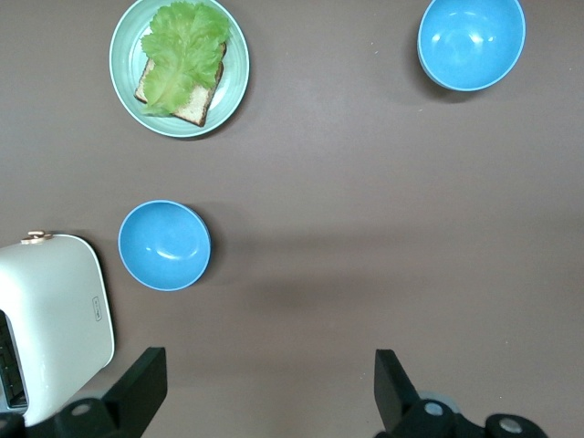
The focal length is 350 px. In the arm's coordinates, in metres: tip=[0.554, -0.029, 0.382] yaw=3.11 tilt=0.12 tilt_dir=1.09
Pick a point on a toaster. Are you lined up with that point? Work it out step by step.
Toaster: pixel (56, 318)
Going straight down, the gripper lands at: (300, 214)
Error right in the image ≈ -0.314 m
Error up in the image ≈ -0.110 m
Image right, in the arm's axes = (cos(yaw), sin(yaw)) = (cos(3.11), sin(3.11)) = (-1.000, 0.032)
Image up, in the arm's axes = (-sin(yaw), cos(yaw)) = (-0.032, -1.000)
Move = error right × image right + error up × image up = -0.314 × (-1.000, 0.032) + (-0.110) × (-0.032, -1.000) = (0.318, 0.100) m
New position = tip + move = (0.554, -0.029) + (0.318, 0.100) = (0.872, 0.071) m
Distance to move = √(0.318² + 0.100²) = 0.333 m
Lined up (within 0.02 m)? 0.333 ≥ 0.02, so no
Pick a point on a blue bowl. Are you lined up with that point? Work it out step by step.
Blue bowl: pixel (162, 239)
Going straight down, the gripper lands at: (300, 214)
Error right in the image ≈ -0.214 m
Error up in the image ≈ -0.033 m
Image right, in the arm's axes = (cos(yaw), sin(yaw)) = (cos(3.11), sin(3.11)) = (-1.000, 0.032)
Image up, in the arm's axes = (-sin(yaw), cos(yaw)) = (-0.032, -1.000)
Move = error right × image right + error up × image up = -0.214 × (-1.000, 0.032) + (-0.033) × (-0.032, -1.000) = (0.215, 0.026) m
New position = tip + move = (0.554, -0.029) + (0.215, 0.026) = (0.769, -0.003) m
Distance to move = √(0.215² + 0.026²) = 0.217 m
Lined up (within 0.02 m)? 0.217 ≥ 0.02, so no
